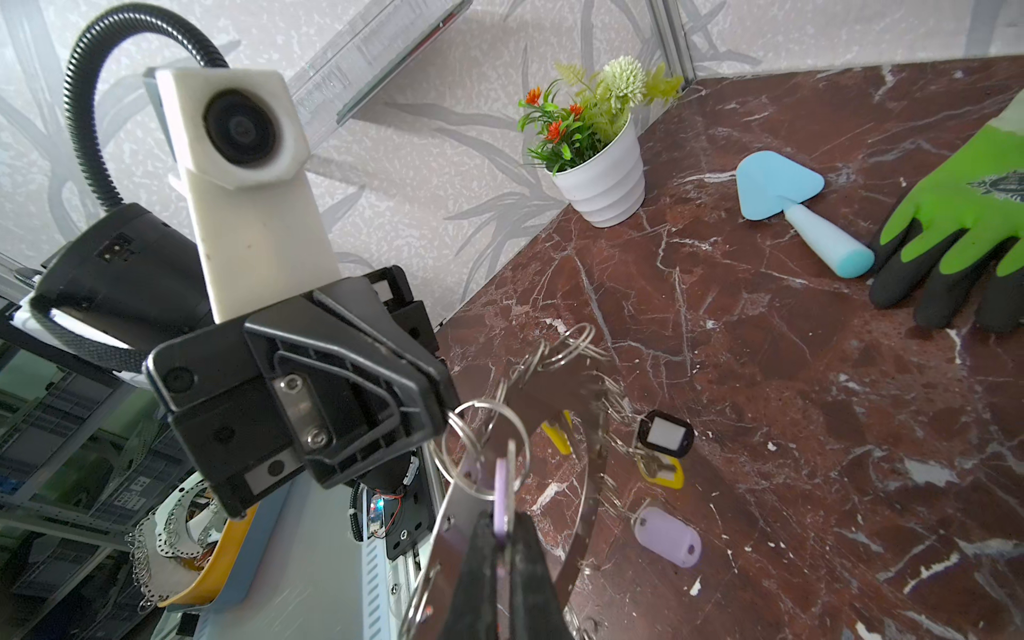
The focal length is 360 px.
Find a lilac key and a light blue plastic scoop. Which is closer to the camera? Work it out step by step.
Lilac key: at (663, 532), depth ~ 28.6 cm
Light blue plastic scoop: at (776, 183), depth ~ 39.7 cm
Depths: 28.6 < 39.7
Closer to the camera: lilac key
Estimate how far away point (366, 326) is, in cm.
11.5
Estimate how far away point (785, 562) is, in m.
0.238
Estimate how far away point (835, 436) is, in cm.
25.9
